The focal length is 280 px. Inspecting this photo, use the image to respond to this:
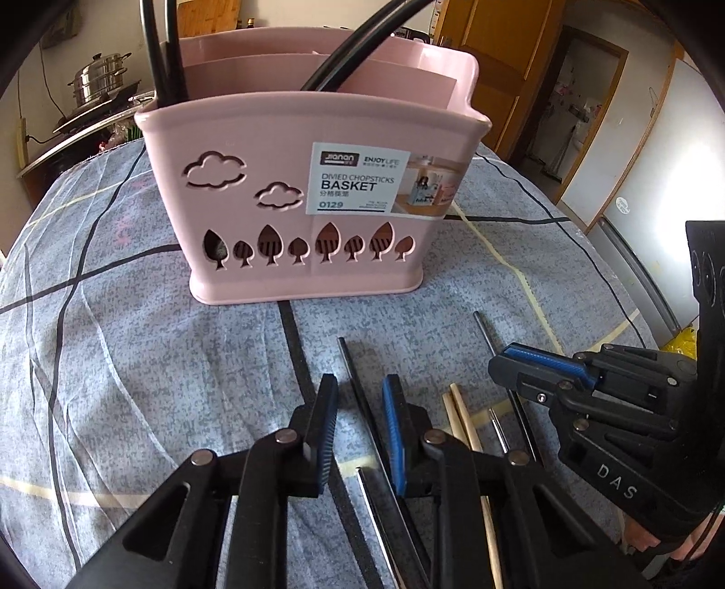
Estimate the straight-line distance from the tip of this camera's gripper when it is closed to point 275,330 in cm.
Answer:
4.9

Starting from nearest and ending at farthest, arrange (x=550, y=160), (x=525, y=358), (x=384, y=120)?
(x=384, y=120), (x=525, y=358), (x=550, y=160)

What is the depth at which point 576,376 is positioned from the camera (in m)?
0.103

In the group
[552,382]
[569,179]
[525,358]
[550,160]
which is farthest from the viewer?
[550,160]

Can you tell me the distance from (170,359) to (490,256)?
0.739ft

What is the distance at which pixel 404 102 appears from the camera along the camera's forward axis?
0.075 metres

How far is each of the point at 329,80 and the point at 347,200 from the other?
57 millimetres

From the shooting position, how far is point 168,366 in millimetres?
112

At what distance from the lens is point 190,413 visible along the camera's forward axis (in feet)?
0.339

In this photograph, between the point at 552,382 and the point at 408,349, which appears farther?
the point at 408,349

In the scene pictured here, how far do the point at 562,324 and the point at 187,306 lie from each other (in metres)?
0.254

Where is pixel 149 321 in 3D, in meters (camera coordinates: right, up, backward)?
(-0.116, -0.005, -0.123)

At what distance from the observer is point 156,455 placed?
88mm

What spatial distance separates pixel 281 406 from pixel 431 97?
0.166 m

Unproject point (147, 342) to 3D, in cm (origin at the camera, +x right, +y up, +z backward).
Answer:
(-11.1, -1.6, -11.6)

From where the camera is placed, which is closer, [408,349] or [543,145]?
[408,349]

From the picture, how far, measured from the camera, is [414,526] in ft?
0.301

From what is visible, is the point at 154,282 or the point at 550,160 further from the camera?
the point at 550,160

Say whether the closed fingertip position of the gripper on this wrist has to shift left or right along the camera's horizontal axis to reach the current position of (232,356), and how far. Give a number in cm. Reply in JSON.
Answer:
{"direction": "left", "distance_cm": 6.0}

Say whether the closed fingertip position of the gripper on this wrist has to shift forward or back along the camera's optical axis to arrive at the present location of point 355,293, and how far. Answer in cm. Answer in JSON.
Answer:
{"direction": "forward", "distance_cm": 2.7}

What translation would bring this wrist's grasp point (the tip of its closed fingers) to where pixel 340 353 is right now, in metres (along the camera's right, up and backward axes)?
(-0.008, 0.015, -0.004)

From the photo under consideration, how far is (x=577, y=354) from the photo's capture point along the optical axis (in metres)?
0.116

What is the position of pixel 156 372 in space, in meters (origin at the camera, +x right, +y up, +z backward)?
(-0.099, -0.030, -0.109)

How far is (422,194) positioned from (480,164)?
30.1cm

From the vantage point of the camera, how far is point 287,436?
7.7cm

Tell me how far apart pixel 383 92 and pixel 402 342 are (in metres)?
0.129

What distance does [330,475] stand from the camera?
102mm
